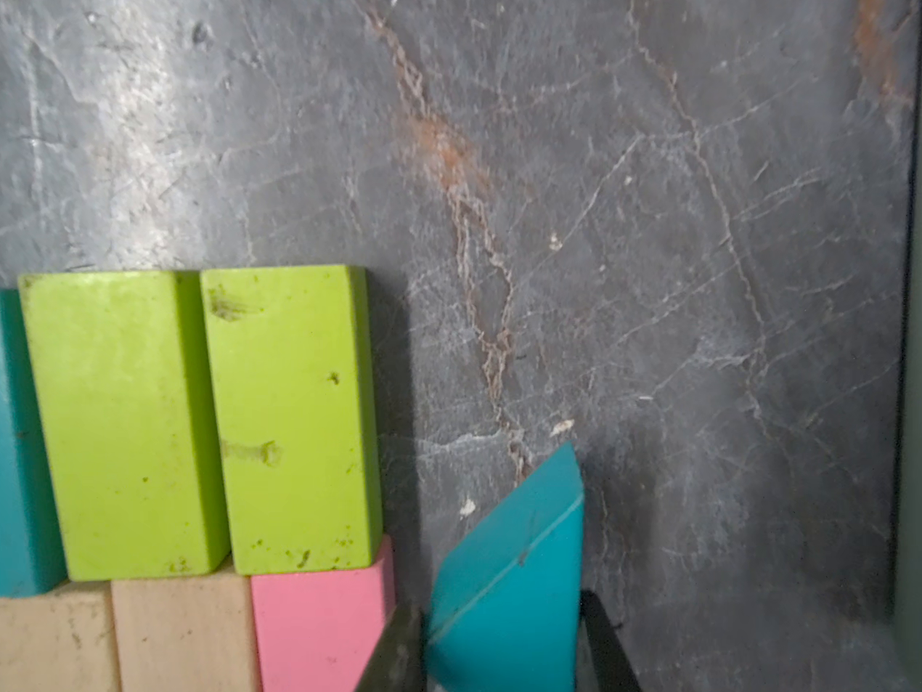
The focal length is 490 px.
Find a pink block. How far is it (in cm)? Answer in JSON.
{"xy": [319, 611], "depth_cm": 10.8}
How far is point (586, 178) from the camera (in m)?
0.111
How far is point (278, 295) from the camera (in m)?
0.097
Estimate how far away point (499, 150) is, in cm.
10.9
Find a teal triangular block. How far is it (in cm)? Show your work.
Location: (502, 621)
Opposite edges: (429, 620), (576, 627)
Span in pixels = √((576 - 429)² + (627 - 620)²) = 147 px
Physical span ≈ 2.5 cm
Depth = focal length × physical span / span in pixels = 490 × 2.5 / 147 = 8.3 cm
